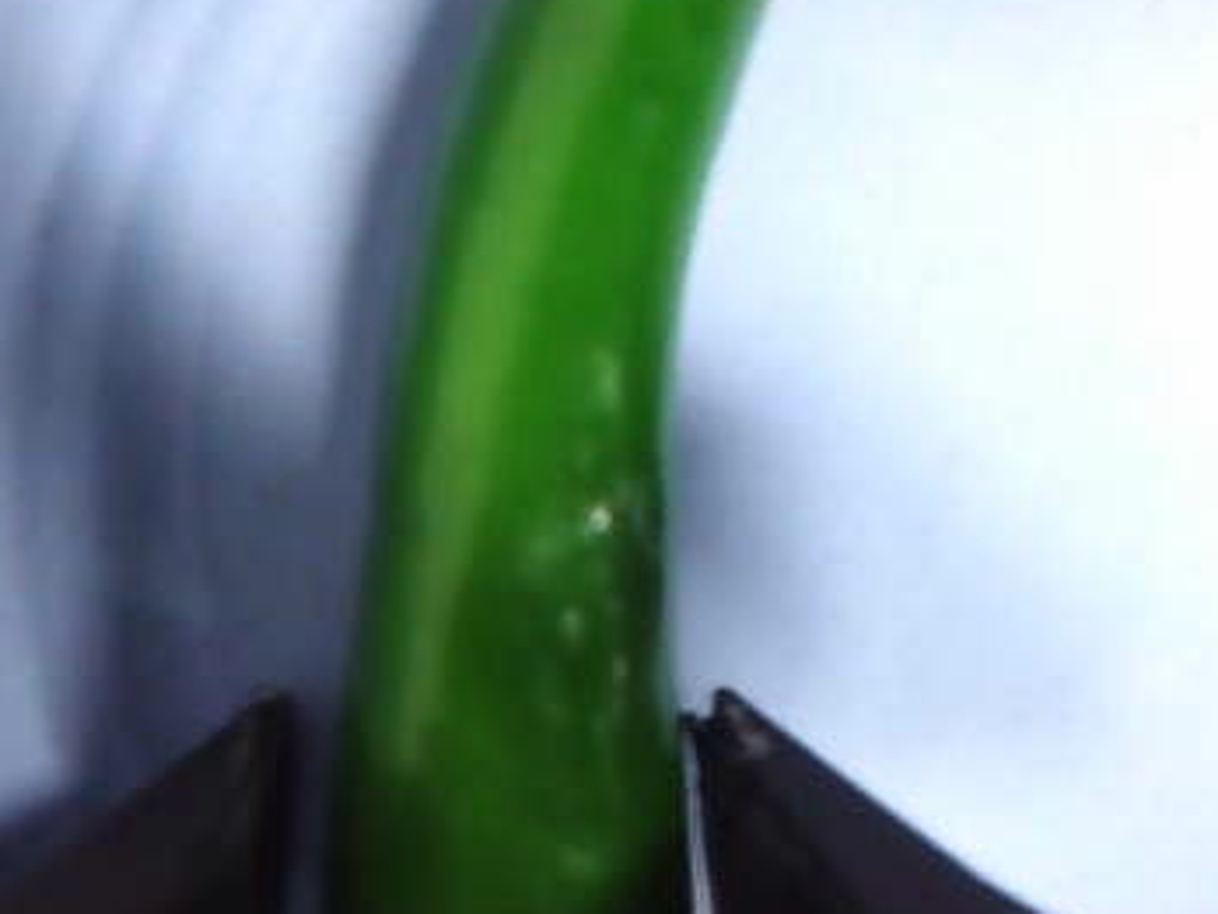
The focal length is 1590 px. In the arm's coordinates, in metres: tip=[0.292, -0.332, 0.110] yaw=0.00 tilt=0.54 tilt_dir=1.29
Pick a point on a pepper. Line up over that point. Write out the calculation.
Pepper: pixel (530, 534)
Where the gripper would land: (497, 747)
Offset right in the picture ≈ -0.001 m
Offset up in the picture ≈ 0.016 m
Picture right, in the arm's axes = (cos(yaw), sin(yaw)) = (cos(0.00), sin(0.00)) = (1.000, 0.000)
Picture up, in the arm's axes = (-sin(yaw), cos(yaw)) = (0.000, 1.000)
Move = offset right * picture right + offset up * picture up = -0.001 * (1.000, 0.000) + 0.016 * (0.000, 1.000) = (-0.001, 0.016) m
Target = tip + move = (0.292, -0.332) + (-0.001, 0.016) = (0.291, -0.316) m
Distance to move = sqrt((-0.001)^2 + 0.016^2) = 0.016 m
Already lined up (within 0.02 m)? 0.016 < 0.02, so yes
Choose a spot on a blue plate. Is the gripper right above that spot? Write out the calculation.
Blue plate: pixel (54, 40)
Where the gripper would land: (497, 747)
Offset right in the picture ≈ -0.036 m
Offset up in the picture ≈ 0.053 m
Picture right, in the arm's axes = (cos(yaw), sin(yaw)) = (cos(0.00), sin(0.00)) = (1.000, 0.000)
Picture up, in the arm's axes = (-sin(yaw), cos(yaw)) = (0.000, 1.000)
Move = offset right * picture right + offset up * picture up = -0.036 * (1.000, 0.000) + 0.053 * (0.000, 1.000) = (-0.036, 0.053) m
Target = tip + move = (0.292, -0.332) + (-0.036, 0.053) = (0.256, -0.279) m
Distance to move = sqrt((-0.036)^2 + 0.053^2) = 0.064 m
Lined up (within 0.02 m)? 0.064 >= 0.02, so no
